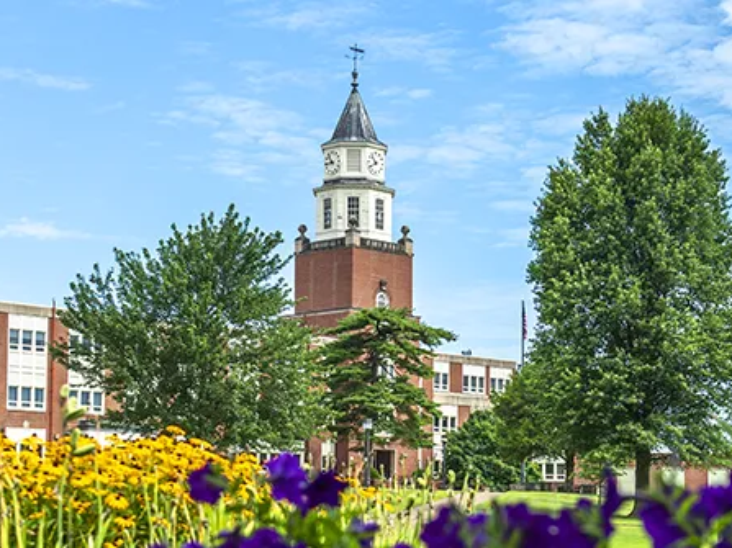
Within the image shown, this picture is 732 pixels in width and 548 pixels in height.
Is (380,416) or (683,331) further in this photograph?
(380,416)

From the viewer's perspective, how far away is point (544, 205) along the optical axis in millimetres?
36601

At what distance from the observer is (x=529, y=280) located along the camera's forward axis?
35793 mm

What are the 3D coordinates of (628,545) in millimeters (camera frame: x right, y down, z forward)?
(3818, 3969, 18400)

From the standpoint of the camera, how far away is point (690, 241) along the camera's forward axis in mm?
32948

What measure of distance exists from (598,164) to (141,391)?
14019 millimetres

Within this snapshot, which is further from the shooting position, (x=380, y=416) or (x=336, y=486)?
(x=380, y=416)

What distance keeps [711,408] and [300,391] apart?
12.1 m

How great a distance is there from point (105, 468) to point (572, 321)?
82.1 feet

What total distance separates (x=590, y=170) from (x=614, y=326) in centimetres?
447

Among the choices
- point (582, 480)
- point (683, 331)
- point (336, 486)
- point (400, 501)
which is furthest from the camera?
point (582, 480)

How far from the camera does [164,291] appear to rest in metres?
36.2

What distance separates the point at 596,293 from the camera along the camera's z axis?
108ft

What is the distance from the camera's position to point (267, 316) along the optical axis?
37.3 metres

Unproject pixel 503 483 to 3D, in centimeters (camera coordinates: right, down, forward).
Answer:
(725, 1107, 6703)

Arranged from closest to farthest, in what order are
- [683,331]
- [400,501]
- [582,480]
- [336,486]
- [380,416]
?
1. [336,486]
2. [400,501]
3. [683,331]
4. [380,416]
5. [582,480]

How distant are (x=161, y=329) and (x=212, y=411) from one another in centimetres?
269

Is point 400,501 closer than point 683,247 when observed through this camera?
Yes

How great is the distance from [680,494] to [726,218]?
3429 cm

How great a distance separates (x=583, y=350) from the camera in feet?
108

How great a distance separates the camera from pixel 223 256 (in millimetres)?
37293

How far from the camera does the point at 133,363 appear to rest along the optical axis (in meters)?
35.8

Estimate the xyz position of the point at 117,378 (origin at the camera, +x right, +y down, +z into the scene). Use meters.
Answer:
(-6.90, 2.91, 36.05)
